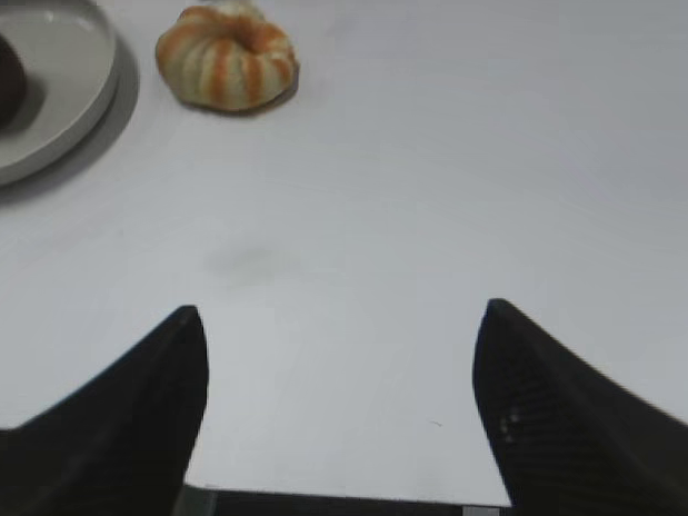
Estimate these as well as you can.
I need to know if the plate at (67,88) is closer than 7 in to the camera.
no
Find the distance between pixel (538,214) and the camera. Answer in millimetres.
about 367 mm
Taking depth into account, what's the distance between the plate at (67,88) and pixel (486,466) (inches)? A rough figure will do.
about 16 in
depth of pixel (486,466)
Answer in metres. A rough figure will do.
about 0.30 m
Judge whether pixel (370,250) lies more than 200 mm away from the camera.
yes
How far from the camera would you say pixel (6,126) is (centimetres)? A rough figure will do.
about 42 cm
